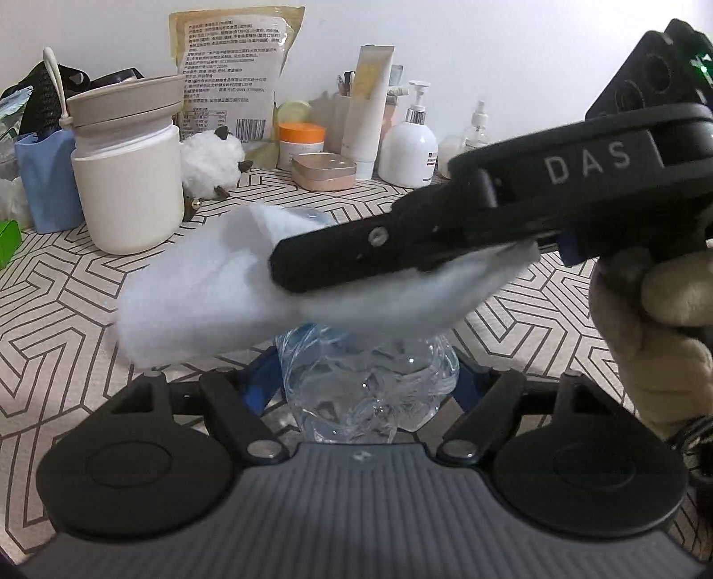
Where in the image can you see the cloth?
(214, 285)

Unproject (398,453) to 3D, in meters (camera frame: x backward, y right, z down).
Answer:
(-0.059, 0.008, 0.035)

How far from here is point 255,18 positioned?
11.94 inches

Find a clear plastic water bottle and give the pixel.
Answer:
(366, 383)

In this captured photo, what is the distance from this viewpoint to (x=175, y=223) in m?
0.247

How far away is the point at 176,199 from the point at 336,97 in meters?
0.335

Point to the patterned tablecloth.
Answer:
[67,312]

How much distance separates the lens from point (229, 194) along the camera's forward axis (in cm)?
32.4

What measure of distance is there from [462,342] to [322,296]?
12.8 cm

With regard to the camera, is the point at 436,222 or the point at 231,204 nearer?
the point at 436,222

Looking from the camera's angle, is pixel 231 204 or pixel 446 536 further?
pixel 231 204

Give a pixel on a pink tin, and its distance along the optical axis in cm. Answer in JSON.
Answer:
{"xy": [324, 172], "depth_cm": 36.0}

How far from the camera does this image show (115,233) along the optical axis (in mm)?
202

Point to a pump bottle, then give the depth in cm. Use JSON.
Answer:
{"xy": [408, 152], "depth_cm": 40.2}

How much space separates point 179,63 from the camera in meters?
0.319

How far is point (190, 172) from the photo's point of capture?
284 mm

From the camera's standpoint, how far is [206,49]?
1.050 ft

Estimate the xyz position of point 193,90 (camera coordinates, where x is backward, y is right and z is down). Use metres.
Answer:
(-0.333, -0.210, -0.236)

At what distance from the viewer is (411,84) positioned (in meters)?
0.374

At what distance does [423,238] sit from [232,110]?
0.382 m

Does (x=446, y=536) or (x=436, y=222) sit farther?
(x=436, y=222)

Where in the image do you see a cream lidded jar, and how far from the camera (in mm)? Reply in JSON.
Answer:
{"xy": [129, 178], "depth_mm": 186}

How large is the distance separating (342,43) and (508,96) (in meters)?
0.336
